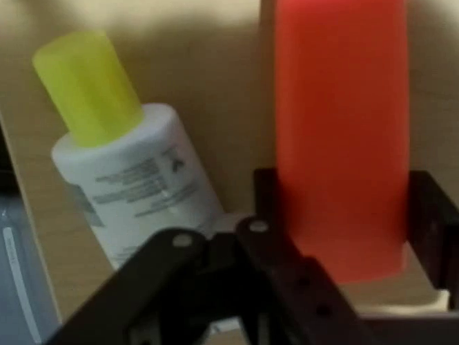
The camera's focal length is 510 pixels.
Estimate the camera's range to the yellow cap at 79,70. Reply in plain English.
In camera coordinates, the yellow cap at 79,70 has a depth of 14 centimeters.
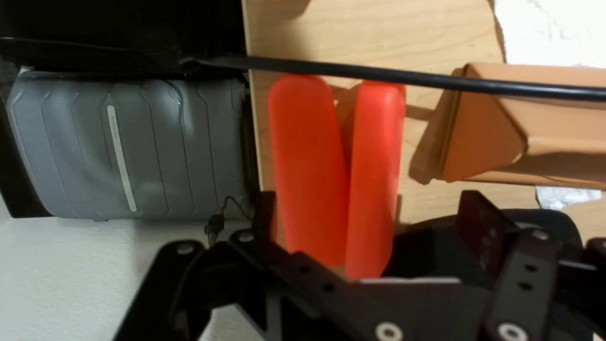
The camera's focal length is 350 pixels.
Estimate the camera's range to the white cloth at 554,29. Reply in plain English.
In camera coordinates, the white cloth at 554,29 has a depth of 18 centimeters.
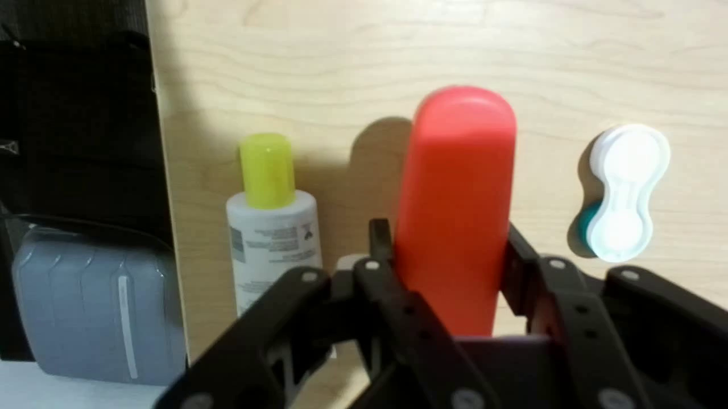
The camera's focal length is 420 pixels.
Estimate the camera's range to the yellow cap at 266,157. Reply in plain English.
In camera coordinates, the yellow cap at 266,157 has a depth of 18 centimeters.
